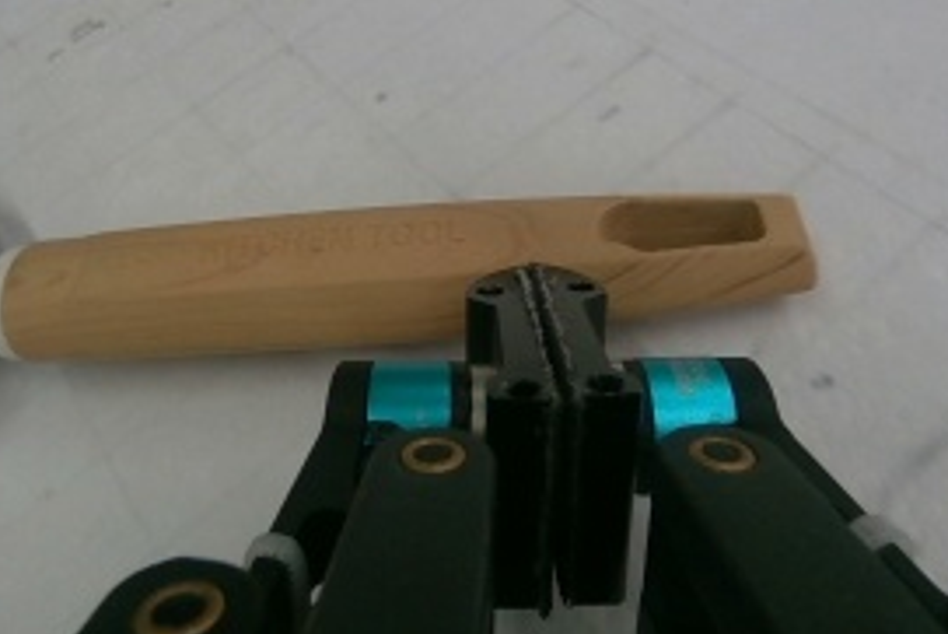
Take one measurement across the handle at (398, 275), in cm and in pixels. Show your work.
Actual span ~ 1.8 cm
Edge pixels: (394, 209), (404, 346)
Span in pixels = sqrt((404 - 394)**2 + (346 - 209)**2) = 137 px
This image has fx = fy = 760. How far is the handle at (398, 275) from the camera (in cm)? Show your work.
Distance from the camera = focal length * actual span / span in pixels = 760 * 1.8 / 137 = 10.0 cm
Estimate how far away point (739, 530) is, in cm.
5.9
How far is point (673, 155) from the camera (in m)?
0.13
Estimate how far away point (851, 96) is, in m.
0.13
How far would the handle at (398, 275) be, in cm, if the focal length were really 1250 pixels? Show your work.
Distance from the camera = focal length * actual span / span in pixels = 1250 * 1.8 / 137 = 16.4 cm
